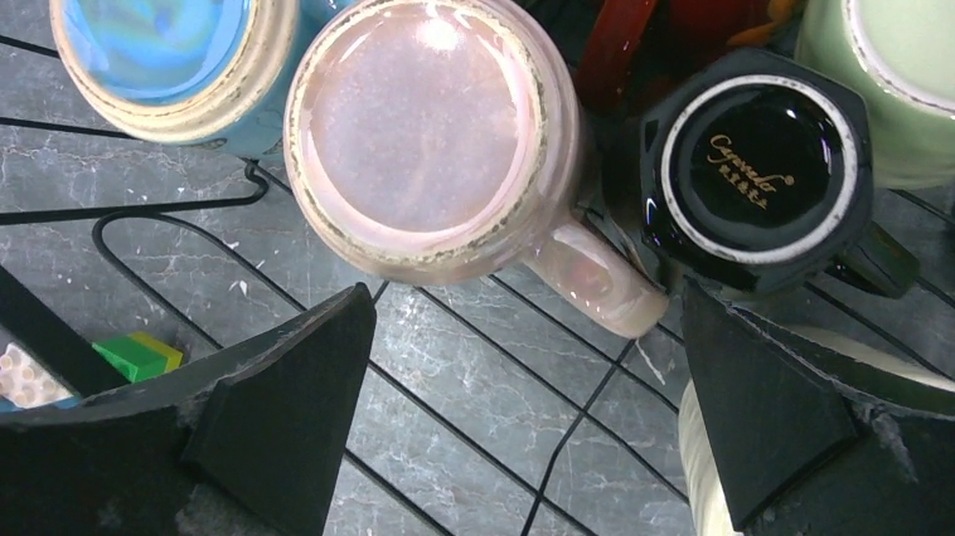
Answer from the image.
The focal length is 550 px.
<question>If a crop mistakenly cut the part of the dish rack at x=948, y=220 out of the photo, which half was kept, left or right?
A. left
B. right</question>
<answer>A</answer>
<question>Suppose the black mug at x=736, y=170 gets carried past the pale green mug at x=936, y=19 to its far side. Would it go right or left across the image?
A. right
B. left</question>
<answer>A</answer>
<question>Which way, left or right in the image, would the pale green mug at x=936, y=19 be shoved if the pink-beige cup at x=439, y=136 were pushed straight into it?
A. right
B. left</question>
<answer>A</answer>
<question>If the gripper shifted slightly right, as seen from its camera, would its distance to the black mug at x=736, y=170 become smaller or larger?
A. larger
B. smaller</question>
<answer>B</answer>
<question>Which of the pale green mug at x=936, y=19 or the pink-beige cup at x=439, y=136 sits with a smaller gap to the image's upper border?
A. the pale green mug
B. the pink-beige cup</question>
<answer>A</answer>
